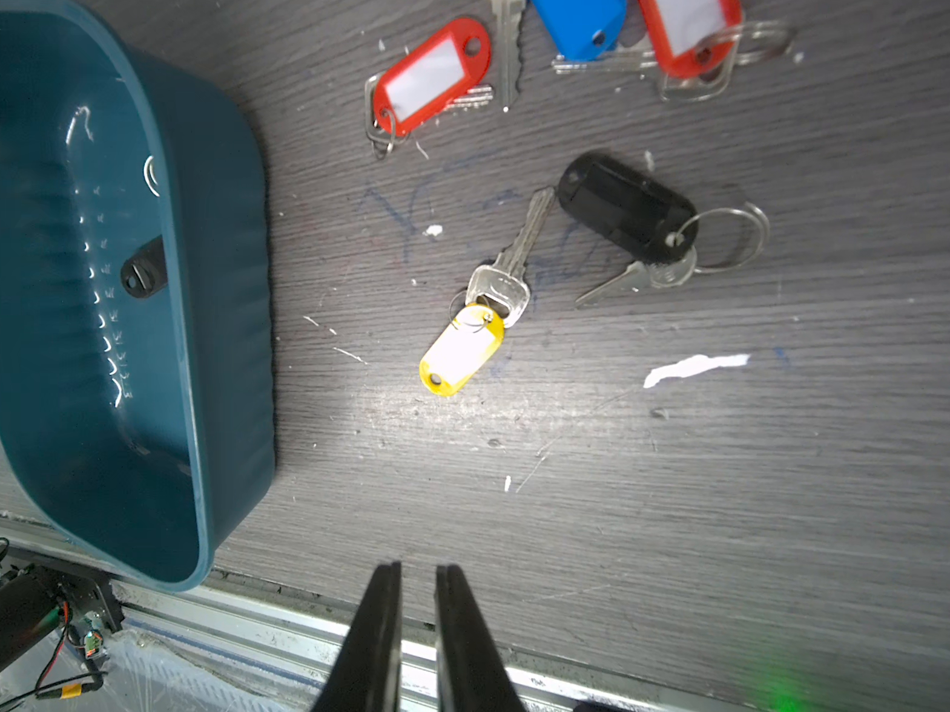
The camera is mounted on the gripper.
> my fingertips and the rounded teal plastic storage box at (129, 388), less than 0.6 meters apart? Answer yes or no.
yes
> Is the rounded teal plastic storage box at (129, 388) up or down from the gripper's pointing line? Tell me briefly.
Shift down.
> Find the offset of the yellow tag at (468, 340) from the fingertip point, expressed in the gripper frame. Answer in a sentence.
The yellow tag at (468, 340) is 0.016 meters to the right, 0.013 meters up and 0.098 meters forward.
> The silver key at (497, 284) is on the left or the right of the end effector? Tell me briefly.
Confirmed: right.
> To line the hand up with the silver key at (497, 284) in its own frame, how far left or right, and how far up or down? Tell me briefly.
Go 0.027 meters to the right and 0.035 meters up.
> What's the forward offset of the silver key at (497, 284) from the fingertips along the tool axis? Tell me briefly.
0.101 meters along the approach axis.
